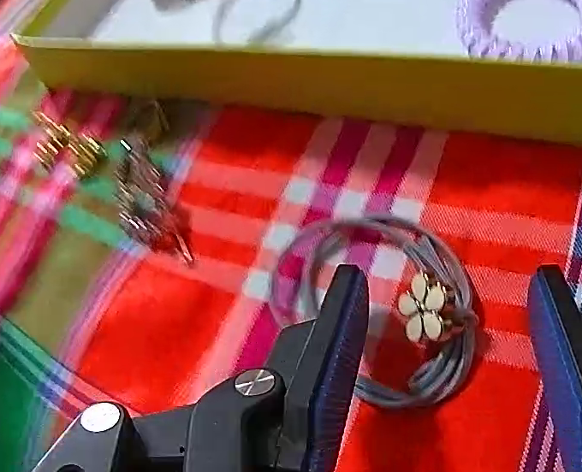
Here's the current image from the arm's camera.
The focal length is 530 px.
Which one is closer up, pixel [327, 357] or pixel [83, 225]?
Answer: Pixel [327, 357].
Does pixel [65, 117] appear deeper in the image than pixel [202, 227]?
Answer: Yes.
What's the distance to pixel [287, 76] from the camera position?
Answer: Somewhere near 0.152 m.
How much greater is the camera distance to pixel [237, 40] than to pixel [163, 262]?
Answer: Around 0.035 m, I think.
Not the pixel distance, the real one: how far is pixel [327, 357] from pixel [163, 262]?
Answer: About 0.088 m.
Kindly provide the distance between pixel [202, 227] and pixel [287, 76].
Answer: Around 0.054 m.
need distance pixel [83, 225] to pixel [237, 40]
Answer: 0.094 m or so.
